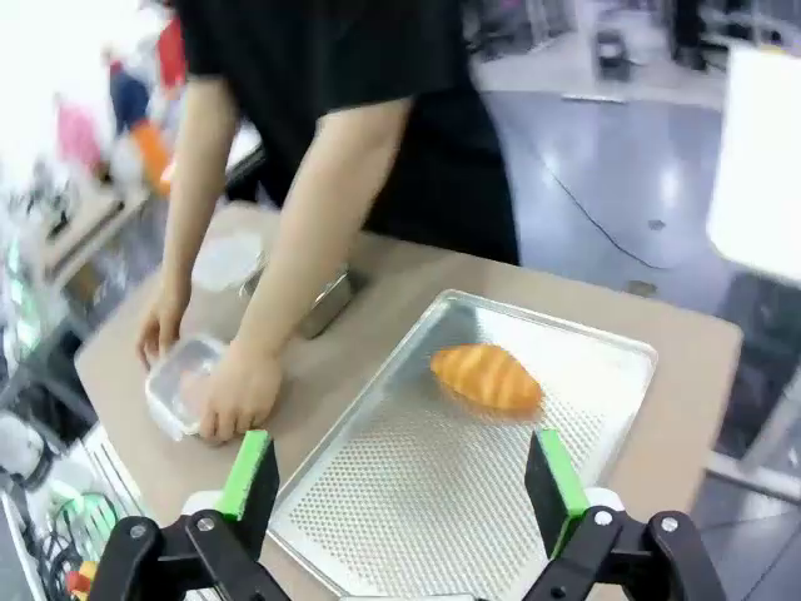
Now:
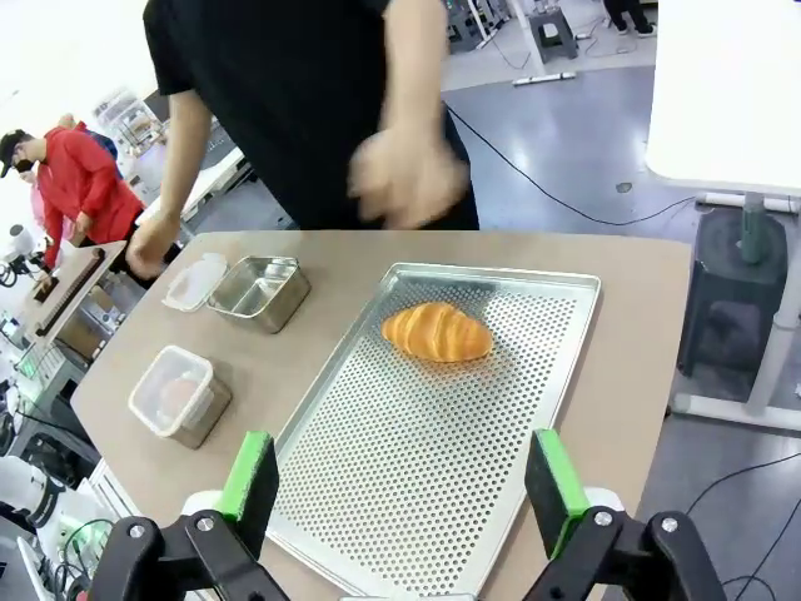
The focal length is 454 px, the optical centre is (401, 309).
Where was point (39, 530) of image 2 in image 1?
[29, 494]
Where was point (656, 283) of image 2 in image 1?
[708, 364]
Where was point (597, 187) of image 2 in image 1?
[633, 219]
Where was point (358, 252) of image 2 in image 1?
[407, 267]
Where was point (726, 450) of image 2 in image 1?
[716, 505]
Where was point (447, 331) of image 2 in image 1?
[501, 377]
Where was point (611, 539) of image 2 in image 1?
on the gripper
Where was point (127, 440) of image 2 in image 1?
[136, 419]
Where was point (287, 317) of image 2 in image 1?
[326, 322]
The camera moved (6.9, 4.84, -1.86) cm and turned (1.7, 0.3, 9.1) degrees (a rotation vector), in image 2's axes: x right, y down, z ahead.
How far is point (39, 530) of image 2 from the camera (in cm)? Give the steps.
In image 1: (29, 494)
Lens distortion: too large to triangulate
Estimated depth ≈ 65.3 cm
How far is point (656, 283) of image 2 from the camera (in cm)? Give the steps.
In image 1: (708, 364)
Lens distortion: too large to triangulate
Estimated depth ≈ 45.0 cm
